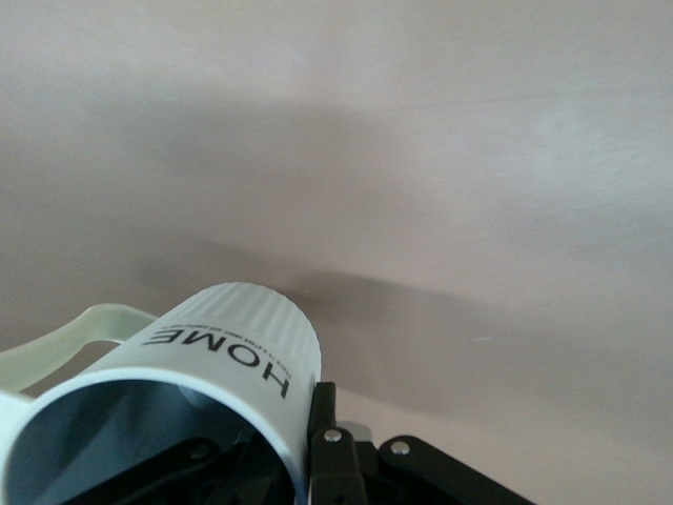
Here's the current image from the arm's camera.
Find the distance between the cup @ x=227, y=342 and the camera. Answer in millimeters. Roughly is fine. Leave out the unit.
125
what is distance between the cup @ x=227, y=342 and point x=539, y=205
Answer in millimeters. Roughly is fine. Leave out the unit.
186
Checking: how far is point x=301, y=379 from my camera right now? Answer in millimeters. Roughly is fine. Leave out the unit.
139
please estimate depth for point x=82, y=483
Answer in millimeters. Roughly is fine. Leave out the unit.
139
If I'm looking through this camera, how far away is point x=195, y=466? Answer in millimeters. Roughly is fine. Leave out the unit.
103
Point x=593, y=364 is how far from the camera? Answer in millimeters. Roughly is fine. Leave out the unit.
247
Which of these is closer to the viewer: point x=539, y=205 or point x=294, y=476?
point x=294, y=476
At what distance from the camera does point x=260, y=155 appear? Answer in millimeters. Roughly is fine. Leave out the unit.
237
